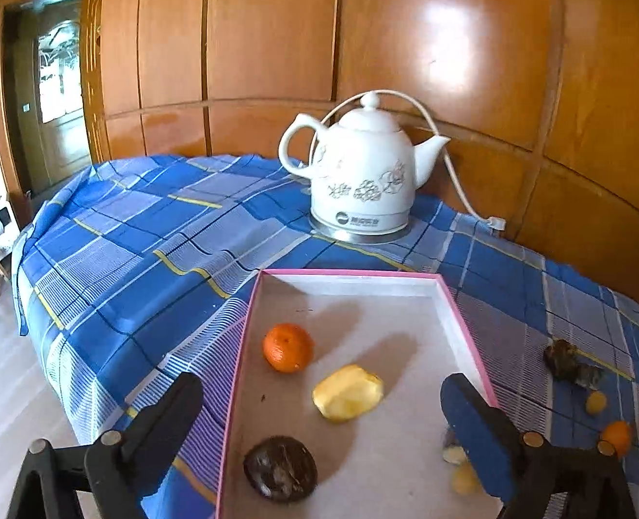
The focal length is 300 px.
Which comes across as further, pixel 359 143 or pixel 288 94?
pixel 288 94

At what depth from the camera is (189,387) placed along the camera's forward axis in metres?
0.089

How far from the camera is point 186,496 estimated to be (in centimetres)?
12.8

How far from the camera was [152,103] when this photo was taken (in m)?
0.777

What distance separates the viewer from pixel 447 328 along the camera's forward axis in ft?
0.863

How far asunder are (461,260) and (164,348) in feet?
1.214

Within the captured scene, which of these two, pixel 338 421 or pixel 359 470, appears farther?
pixel 338 421

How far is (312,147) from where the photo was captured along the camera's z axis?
584 mm

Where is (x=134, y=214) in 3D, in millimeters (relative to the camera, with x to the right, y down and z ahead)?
(-341, -90, 473)

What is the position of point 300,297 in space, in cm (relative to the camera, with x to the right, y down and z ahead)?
(-1.9, 3.9, 30.0)

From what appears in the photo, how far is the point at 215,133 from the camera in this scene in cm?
72.0

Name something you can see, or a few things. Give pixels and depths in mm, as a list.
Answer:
- small orange mandarin [288, 347]: 213 mm
- shallow pink-rimmed white cardboard tray [445, 305]: 274 mm
- dark brown round fruit [280, 469]: 140 mm

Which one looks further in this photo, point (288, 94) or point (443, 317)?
point (288, 94)

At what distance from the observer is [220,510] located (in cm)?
11.2

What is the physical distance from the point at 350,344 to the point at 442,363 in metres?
0.085

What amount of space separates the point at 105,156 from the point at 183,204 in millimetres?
1075

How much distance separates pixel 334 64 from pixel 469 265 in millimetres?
439

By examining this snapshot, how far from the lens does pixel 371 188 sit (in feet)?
1.175
